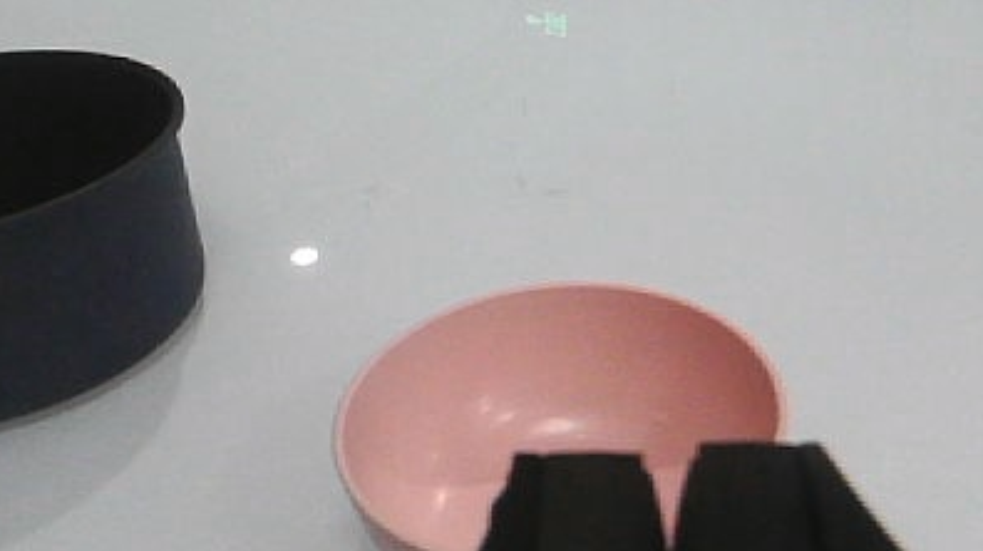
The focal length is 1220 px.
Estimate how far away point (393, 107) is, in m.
0.70
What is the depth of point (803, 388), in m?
0.47
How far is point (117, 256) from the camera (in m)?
0.46
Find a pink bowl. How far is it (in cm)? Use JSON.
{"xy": [552, 371], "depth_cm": 42.7}
